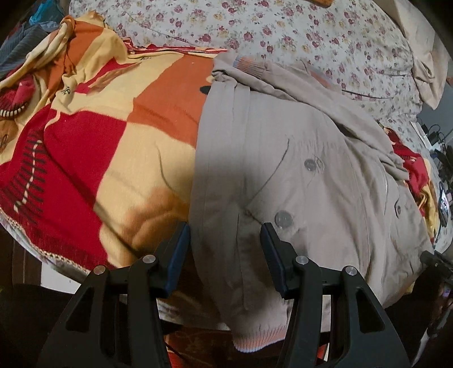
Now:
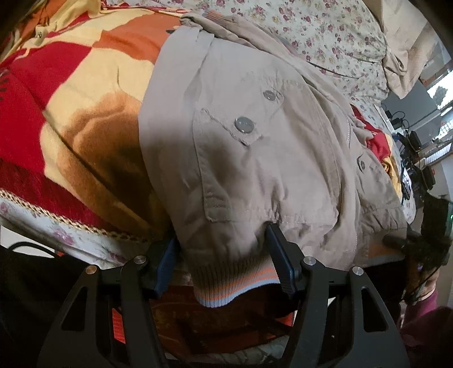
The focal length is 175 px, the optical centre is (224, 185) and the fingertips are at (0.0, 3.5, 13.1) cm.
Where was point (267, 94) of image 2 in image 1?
[308, 164]
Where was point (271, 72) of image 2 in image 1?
[311, 134]
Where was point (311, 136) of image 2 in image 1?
[349, 210]
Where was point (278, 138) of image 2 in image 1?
[315, 219]
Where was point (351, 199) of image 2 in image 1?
[379, 267]
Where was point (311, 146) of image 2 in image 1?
[348, 220]
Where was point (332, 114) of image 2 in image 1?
[371, 176]
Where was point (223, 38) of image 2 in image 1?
[259, 90]
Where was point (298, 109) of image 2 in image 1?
[337, 179]
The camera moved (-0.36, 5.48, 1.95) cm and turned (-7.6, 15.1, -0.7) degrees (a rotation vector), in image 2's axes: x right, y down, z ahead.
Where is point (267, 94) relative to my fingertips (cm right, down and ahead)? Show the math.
Same point in image 1: (308, 164)
Lens distortion: too large to triangulate
Depth by eye ~ 16.5 cm
Right of the camera ~ 4.6 cm
Down from the camera ~ -9.8 cm
From the fingertips = (right, down, depth) - fingertips = (4.6, -9.8, 16.5) - (0.0, 3.5, 13.1) = (4.6, -13.3, 3.4) cm
If I closed now, would that point be between the fingertips? no
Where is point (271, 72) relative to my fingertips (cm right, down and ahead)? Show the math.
Same point in image 1: (311, 134)
Lens distortion: too large to triangulate
Depth by eye ~ 18.3 cm
Right of the camera ~ 6.0 cm
Down from the camera ~ -14.4 cm
From the fingertips = (right, down, depth) - fingertips = (6.0, -14.4, 18.3) - (0.0, 3.5, 13.1) = (6.0, -17.9, 5.2) cm
If I closed now, would that point be between the fingertips? no
